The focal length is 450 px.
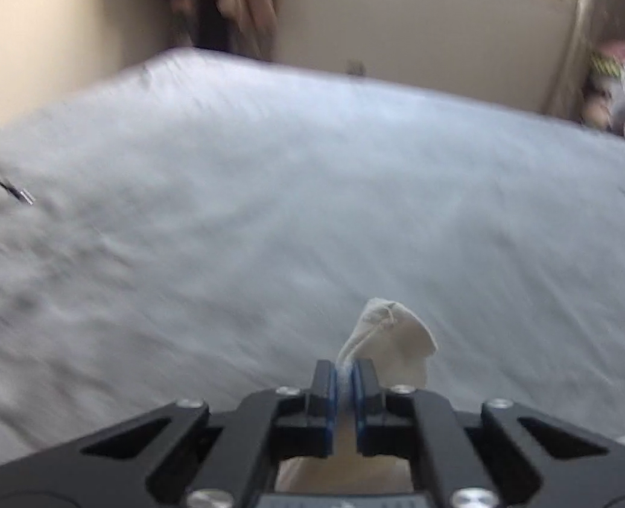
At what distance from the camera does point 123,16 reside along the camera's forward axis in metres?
1.808

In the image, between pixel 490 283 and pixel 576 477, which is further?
pixel 490 283

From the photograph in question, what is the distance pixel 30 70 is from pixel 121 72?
0.586m

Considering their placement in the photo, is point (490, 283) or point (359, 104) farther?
point (359, 104)

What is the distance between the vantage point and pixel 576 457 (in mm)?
70

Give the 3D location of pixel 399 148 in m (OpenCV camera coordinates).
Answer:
(0.153, -0.188, 0.781)

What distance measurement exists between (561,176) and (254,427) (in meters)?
0.852

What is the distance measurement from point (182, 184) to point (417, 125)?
21.79 inches

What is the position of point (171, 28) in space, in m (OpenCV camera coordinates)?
(-0.781, -1.218, 2.150)

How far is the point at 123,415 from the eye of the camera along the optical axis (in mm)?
281

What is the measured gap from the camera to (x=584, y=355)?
0.361 m

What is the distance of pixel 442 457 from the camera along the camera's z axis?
7.1cm

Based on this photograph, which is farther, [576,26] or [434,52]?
[434,52]

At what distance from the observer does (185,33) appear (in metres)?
2.123

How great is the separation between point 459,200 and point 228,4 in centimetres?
187.6

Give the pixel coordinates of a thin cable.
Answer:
[10, 192]

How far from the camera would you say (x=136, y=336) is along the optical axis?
34.7 centimetres

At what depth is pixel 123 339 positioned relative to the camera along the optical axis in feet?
1.125
